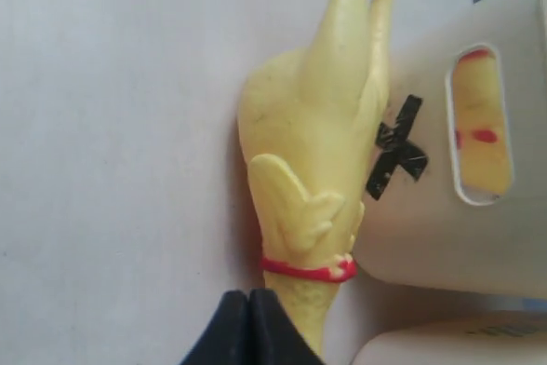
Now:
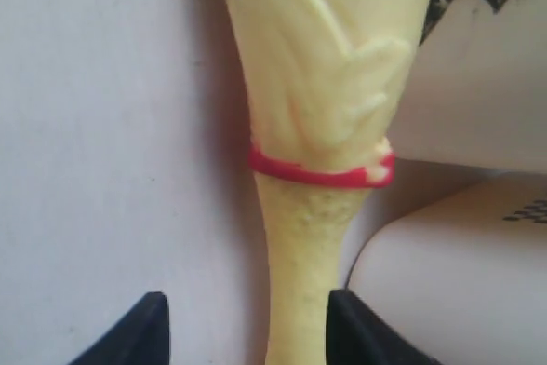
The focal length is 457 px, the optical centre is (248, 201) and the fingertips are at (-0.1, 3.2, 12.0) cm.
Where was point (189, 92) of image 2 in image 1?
[226, 223]
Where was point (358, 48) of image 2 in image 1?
[313, 197]
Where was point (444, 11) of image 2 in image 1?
[388, 180]
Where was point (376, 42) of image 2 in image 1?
[323, 194]
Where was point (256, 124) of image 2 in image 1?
[262, 239]
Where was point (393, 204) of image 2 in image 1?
[383, 321]
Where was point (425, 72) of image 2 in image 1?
[381, 219]
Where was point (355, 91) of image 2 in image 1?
[313, 220]
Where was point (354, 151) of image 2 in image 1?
[319, 256]
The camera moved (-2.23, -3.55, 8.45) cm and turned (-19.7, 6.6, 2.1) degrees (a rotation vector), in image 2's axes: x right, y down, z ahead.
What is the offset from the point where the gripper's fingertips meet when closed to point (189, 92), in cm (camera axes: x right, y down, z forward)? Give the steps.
Same point in image 1: (226, 223)
Lens distortion: small
Without the rotation = (226, 223) rotated by (19.7, -6.6, -2.1) degrees = (168, 63)
Disparity in y = 63 − 92 = -29 px
Pixels from centre = 63 − 201 = -138 px
Depth = (focal length × move down − pixels from centre × move ahead) ÷ disparity = (457 × (-3.55) − (-138) × 8.45) ÷ (-29) = (-1622.35 − (-1166.1)) ÷ (-29) = -456.25 ÷ (-29) = 15.7 cm
Right of the camera = (x − centre x) × depth ÷ focal length = (189 − 248) × 15.7 ÷ 457 = -2.0 cm
Down from the camera = (y − centre y) × depth ÷ focal length = (92 − 201) × 15.7 ÷ 457 = -3.7 cm
From the fingertips = (right, down, depth) − fingertips = (-2.0, -3.7, 15.7) − (-0.1, 3.2, 12.0) = (-1.9, -6.9, 3.7) cm
Is that point where the fingertips would close? no
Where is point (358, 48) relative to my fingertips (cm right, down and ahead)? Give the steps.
Same point in image 1: (313, 197)
Lens distortion: small
Without the rotation = (313, 197) rotated by (19.7, -6.6, -2.1) degrees = (259, 32)
Disparity in x = 259 − 358 = -99 px
Pixels from centre = 259 − 248 = 11 px
Depth = (focal length × move right − pixels from centre × move ahead) ÷ disparity = (457 × (-2.23) − 11 × 8.45) ÷ (-99) = (-1019.11 − 92.95) ÷ (-99) = -1112.06 ÷ (-99) = 11.2 cm
Right of the camera = (x − centre x) × depth ÷ focal length = (358 − 248) × 11.2 ÷ 457 = 2.7 cm
Down from the camera = (y − centre y) × depth ÷ focal length = (48 − 201) × 11.2 ÷ 457 = -3.7 cm
From the fingertips = (right, down, depth) − fingertips = (2.7, -3.7, 11.2) − (-0.1, 3.2, 12.0) = (2.8, -6.9, -0.8) cm
Is that point where the fingertips would close? no
